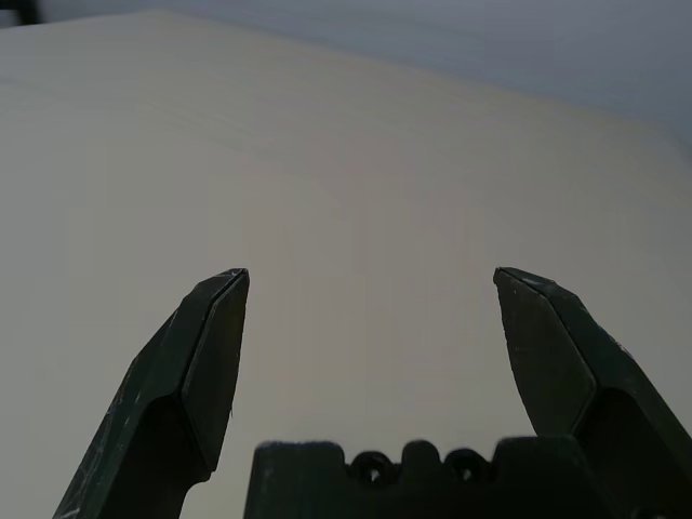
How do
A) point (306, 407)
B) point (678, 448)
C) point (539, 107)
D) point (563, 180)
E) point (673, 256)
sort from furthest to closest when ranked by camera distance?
point (539, 107)
point (563, 180)
point (673, 256)
point (306, 407)
point (678, 448)

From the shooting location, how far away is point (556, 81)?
2.475 ft

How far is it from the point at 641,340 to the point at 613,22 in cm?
62.1

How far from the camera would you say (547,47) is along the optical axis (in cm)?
73.2

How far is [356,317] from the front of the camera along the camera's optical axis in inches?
11.54

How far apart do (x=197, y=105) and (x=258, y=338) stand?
1.446 ft

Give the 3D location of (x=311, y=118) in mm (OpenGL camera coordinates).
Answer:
(-38, 199, -601)

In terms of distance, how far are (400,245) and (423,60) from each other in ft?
1.933

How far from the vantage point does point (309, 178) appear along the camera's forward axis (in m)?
0.451

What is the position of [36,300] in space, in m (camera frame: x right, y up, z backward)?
(-0.191, -0.026, -0.267)

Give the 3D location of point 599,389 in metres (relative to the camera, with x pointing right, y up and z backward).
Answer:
(0.047, -0.024, -0.076)

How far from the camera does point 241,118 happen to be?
1.859 ft

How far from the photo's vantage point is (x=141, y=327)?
26.2cm

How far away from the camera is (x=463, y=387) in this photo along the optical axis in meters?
0.257

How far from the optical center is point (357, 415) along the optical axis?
0.762ft

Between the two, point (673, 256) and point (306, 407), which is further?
point (673, 256)

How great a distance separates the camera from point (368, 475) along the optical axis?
6.1cm

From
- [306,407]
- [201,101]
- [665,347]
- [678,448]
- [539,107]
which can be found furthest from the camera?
[539,107]

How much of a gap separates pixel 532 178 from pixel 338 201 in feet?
0.879

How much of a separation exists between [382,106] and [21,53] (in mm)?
585

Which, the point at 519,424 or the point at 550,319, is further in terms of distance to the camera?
the point at 519,424

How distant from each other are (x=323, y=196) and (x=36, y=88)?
44.8 cm

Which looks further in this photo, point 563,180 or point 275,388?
point 563,180
